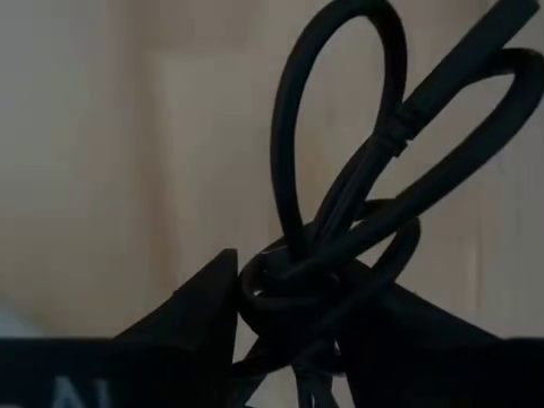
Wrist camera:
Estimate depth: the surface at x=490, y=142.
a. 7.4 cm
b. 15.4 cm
a. 7.4 cm
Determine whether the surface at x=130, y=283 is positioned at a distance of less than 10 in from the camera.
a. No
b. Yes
b. Yes
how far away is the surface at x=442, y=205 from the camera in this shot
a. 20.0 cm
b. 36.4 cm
a. 20.0 cm
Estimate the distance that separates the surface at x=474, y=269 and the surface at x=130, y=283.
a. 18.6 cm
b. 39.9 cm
a. 18.6 cm
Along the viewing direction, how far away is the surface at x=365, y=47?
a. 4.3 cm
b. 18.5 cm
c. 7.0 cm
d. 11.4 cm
b. 18.5 cm
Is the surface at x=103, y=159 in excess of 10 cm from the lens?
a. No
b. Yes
b. Yes
